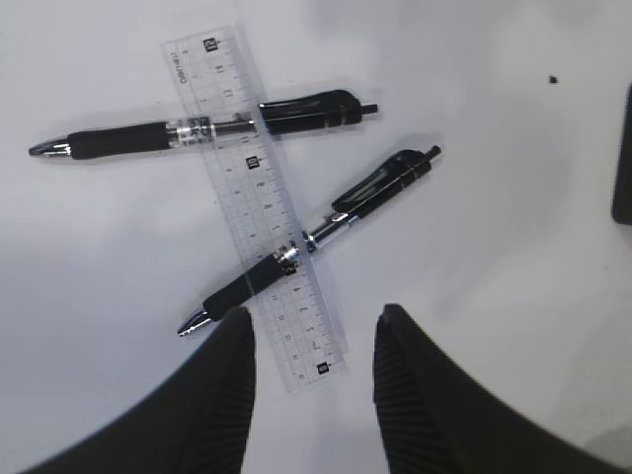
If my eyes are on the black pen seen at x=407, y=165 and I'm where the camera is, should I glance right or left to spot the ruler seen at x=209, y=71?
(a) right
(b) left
b
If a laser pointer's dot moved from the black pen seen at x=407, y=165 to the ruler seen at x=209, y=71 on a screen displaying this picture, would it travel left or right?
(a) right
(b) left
b
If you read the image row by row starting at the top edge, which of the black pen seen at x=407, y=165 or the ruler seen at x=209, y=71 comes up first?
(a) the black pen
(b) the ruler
b
